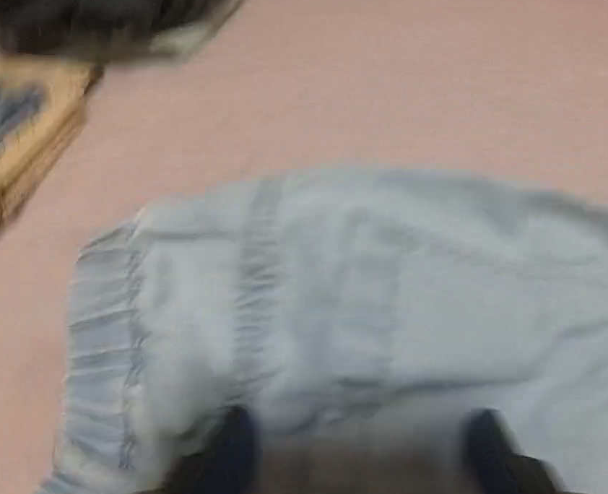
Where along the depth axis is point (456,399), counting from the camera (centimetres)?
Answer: 11.4
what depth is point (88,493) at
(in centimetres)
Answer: 10.7
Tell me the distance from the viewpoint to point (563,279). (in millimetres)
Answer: 129
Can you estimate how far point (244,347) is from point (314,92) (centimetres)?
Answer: 16.0
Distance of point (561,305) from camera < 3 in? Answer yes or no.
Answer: no
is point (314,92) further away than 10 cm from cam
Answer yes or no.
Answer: yes
